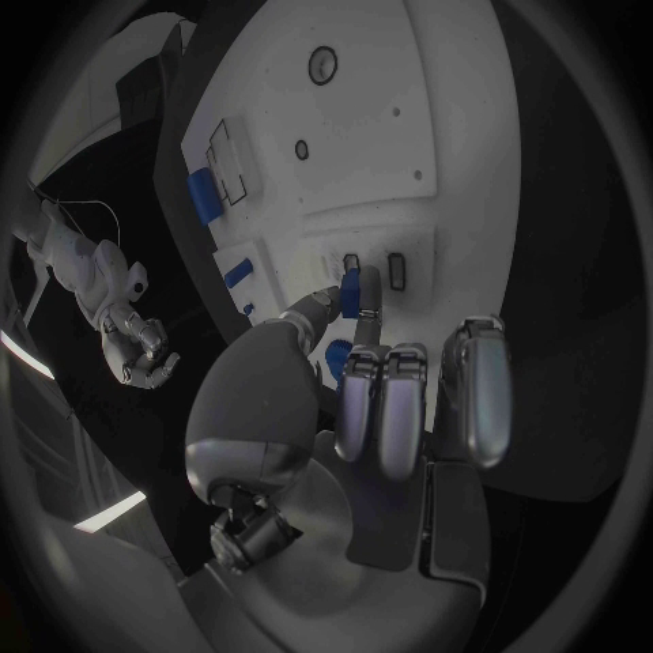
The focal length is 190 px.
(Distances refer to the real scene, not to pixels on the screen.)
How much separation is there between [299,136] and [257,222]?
11.1 centimetres

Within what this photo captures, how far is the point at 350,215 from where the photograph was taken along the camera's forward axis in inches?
5.22

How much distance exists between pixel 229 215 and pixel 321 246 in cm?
16.8

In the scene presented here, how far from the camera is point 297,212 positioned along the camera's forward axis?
0.149 m

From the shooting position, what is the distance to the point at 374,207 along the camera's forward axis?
0.118 m

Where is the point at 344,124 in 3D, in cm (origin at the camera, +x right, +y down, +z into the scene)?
(0.9, -10.0, 8.8)

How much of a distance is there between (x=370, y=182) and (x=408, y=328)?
0.102 meters

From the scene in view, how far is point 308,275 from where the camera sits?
0.611 ft

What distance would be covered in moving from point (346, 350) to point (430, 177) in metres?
0.162

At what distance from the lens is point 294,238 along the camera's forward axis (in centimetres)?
18.0

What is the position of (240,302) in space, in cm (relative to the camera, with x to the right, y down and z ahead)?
(-16.7, -3.8, 32.3)

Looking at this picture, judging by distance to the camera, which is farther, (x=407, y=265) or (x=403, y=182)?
(x=407, y=265)

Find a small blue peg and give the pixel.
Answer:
(348, 290)

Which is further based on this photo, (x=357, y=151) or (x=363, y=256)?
(x=363, y=256)

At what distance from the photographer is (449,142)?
0.069 m

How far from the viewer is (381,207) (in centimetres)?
11.5

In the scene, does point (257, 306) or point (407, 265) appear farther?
point (257, 306)

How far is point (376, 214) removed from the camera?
0.120 meters
